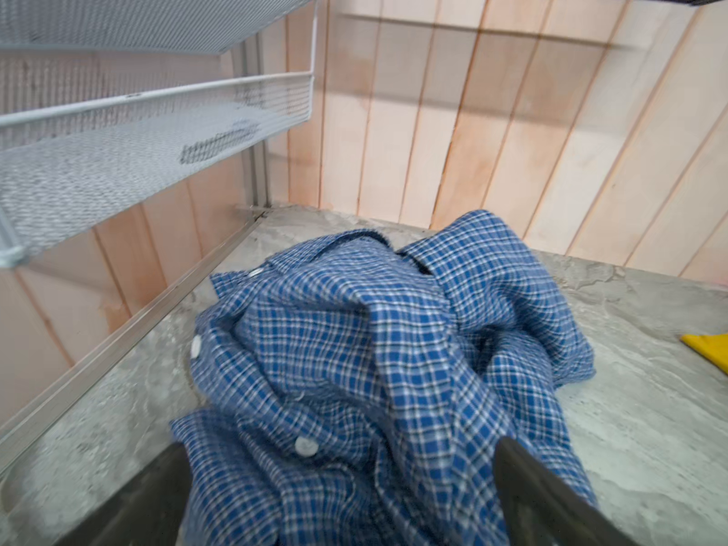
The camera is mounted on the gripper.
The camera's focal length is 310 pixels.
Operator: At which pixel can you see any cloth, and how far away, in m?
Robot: column 384, row 353, 0.113 m
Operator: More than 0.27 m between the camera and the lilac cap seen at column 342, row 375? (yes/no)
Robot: I can't find the lilac cap in this picture.
